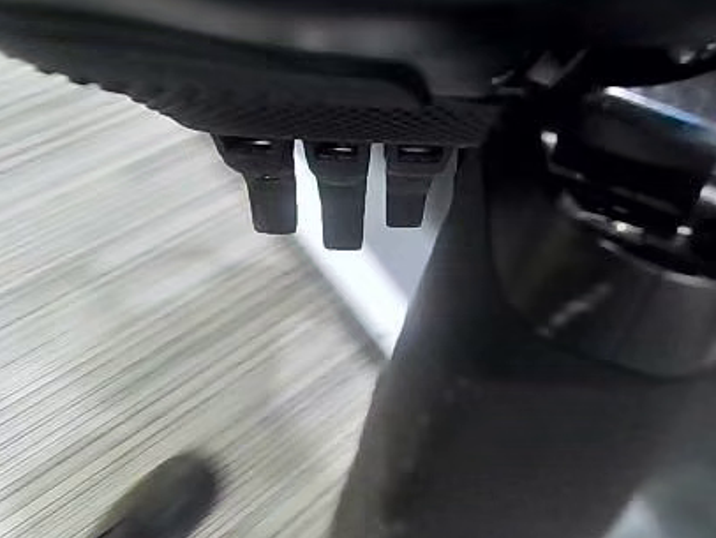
Operator: Estimate the camera's range to the spot at (x=210, y=216). (Unit: m) Format: JSON
Robot: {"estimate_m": 0.660}
Operator: How far is the spot at (x=94, y=129) located from the spot at (x=438, y=374) (m)? Format: JSON
Robot: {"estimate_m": 0.687}
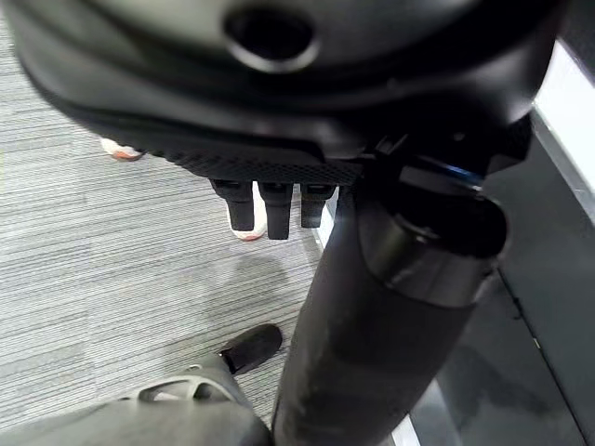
Operator: Estimate the camera's range to the spot at (x=494, y=72). (Unit: m) Format: JSON
Robot: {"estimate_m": 0.049}
Operator: How far is the spot at (x=58, y=320) located from the spot at (x=305, y=154) (m)? Format: JSON
Robot: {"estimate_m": 0.695}
